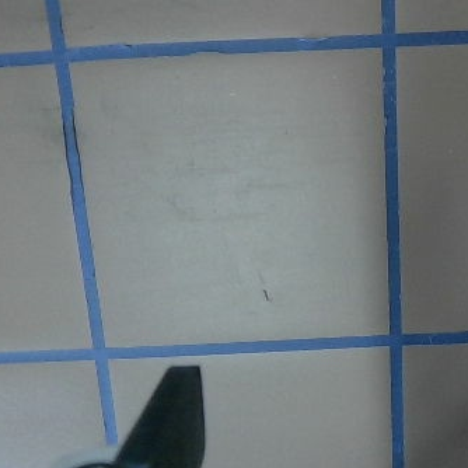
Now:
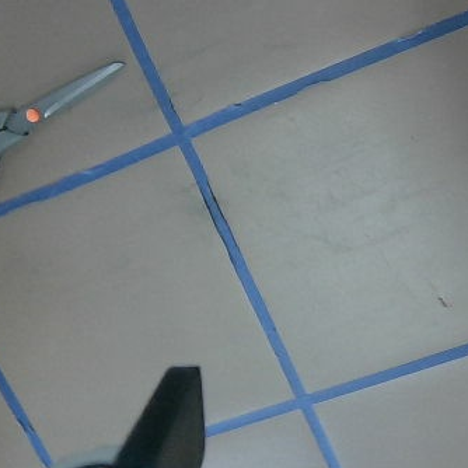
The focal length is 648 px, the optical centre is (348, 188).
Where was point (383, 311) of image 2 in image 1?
[207, 288]
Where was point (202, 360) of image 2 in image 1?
[9, 285]
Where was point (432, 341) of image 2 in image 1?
[244, 329]
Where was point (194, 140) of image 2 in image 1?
[72, 65]
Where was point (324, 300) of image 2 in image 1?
[153, 261]
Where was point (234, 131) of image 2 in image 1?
[116, 69]
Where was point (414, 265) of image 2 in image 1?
[250, 252]
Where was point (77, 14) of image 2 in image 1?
out of view
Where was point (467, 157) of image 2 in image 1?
[330, 167]
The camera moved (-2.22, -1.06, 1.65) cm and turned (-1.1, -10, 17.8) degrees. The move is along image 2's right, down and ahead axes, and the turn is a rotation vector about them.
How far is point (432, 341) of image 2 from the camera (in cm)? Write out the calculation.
Match in image 1: (244, 329)
Lens distortion: small
With the camera's turn undone = (244, 329) rotated by (1.1, 10, -17.8) degrees = (402, 323)
Shift in x = 402 − 432 = -30 px
Pixels from centre = 402 − 348 = 54 px
Depth = (focal length × move right − pixels from centre × move ahead) ÷ shift = (648 × (-2.22) − 54 × 1.65) ÷ (-30) = (-1438.56 − 89.1) ÷ (-30) = -1527.66 ÷ (-30) = 50.9 cm
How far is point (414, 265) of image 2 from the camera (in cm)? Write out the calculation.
Match in image 1: (250, 252)
Lens distortion: small
With the camera's turn undone = (250, 252) rotated by (1.1, 10, -17.8) degrees = (384, 248)
Shift in x = 384 − 414 = -30 px
Pixels from centre = 384 − 348 = 36 px
Depth = (focal length × move right − pixels from centre × move ahead) ÷ shift = (648 × (-2.22) − 36 × 1.65) ÷ (-30) = (-1438.56 − 59.4) ÷ (-30) = -1497.96 ÷ (-30) = 49.9 cm
